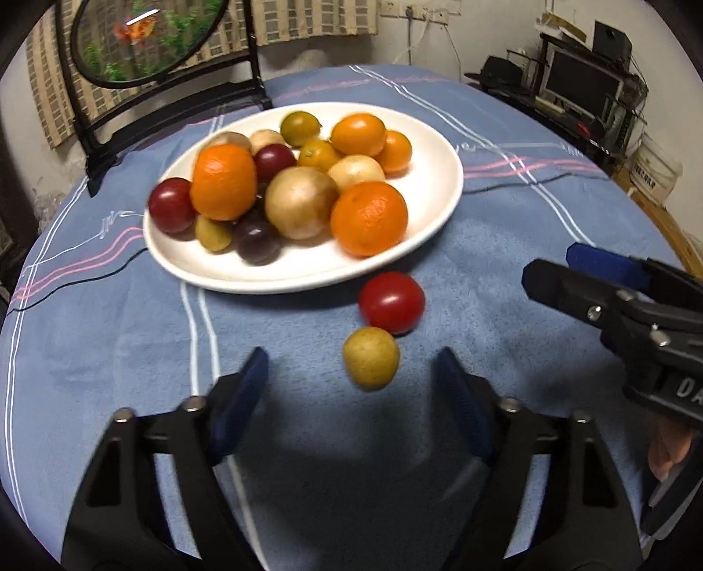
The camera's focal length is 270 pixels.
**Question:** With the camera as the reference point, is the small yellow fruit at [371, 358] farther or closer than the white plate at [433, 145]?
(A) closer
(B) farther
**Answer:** A

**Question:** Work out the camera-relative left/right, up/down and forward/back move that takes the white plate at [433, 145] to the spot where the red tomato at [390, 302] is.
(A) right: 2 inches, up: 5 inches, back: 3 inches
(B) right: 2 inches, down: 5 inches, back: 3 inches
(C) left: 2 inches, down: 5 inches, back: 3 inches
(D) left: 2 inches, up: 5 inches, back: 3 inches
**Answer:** C

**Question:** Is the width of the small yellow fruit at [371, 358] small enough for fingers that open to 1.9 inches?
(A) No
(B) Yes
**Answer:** B

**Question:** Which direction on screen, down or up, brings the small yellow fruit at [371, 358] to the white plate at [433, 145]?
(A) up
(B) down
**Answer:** A

